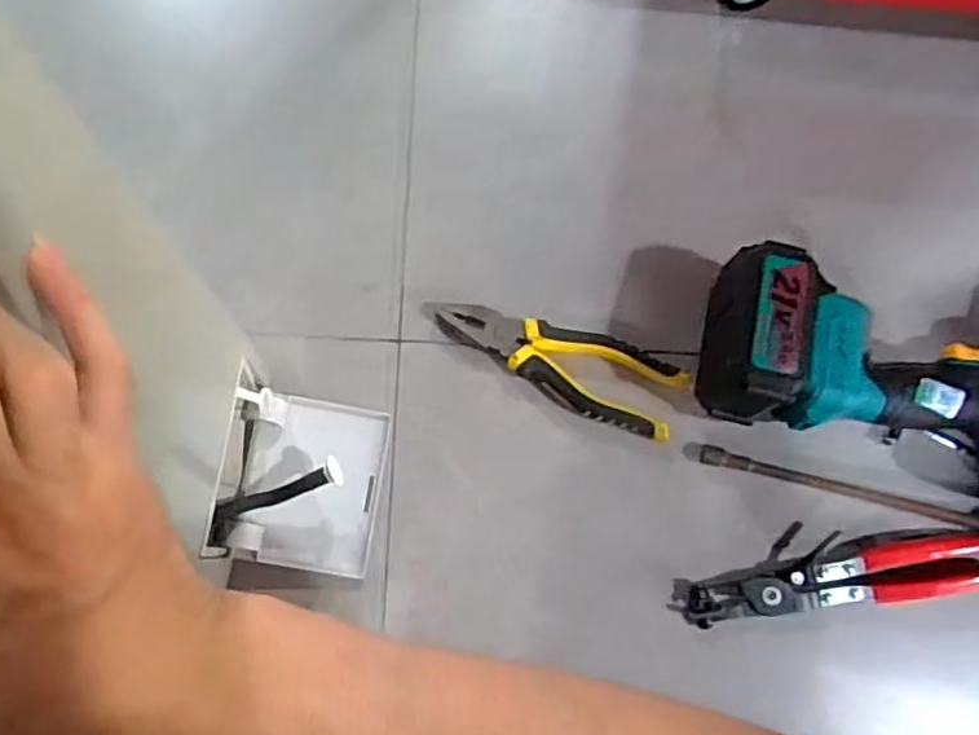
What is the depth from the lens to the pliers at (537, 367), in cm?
56.5
